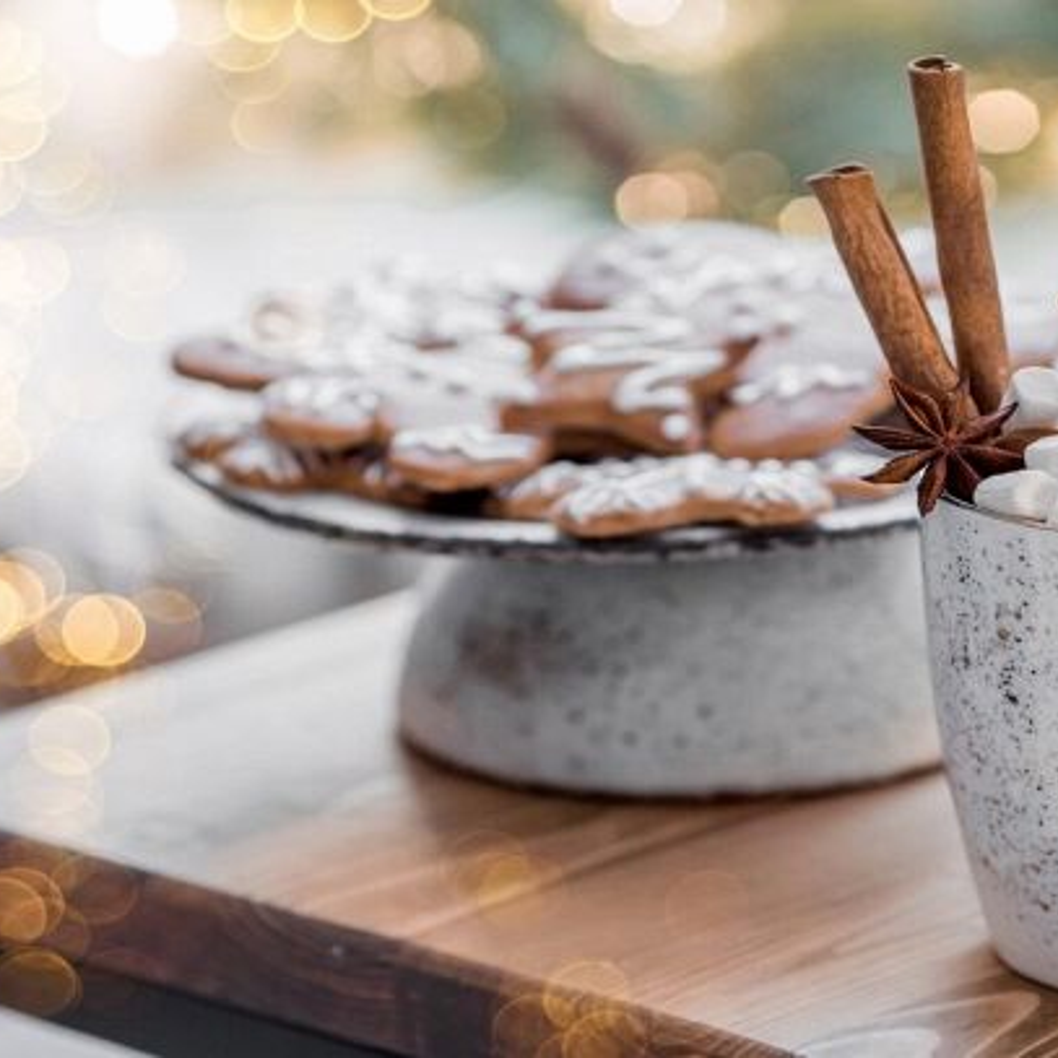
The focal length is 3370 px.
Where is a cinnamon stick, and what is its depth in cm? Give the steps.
Position in the image: (960, 227)
Edge pixels: (931, 55), (991, 406)
Size in pixels = sqrt((991 - 931)^2 + (406 - 55)^2) = 356 px
Real size ≈ 6.8 cm
Depth = focal length * real size / size in pixels = 3370 * 6.8 / 356 = 64.4 cm
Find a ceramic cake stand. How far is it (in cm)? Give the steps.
Position in the image: (653, 645)
Edge pixels: (180, 469), (929, 687)
Size in pixels = sqrt((929 - 180)^2 + (687 - 469)^2) = 780 px
Real size ≈ 17.4 cm
Depth = focal length * real size / size in pixels = 3370 * 17.4 / 780 = 75.2 cm
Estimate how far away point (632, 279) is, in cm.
83.1
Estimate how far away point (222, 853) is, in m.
0.729
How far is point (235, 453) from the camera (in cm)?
74.3
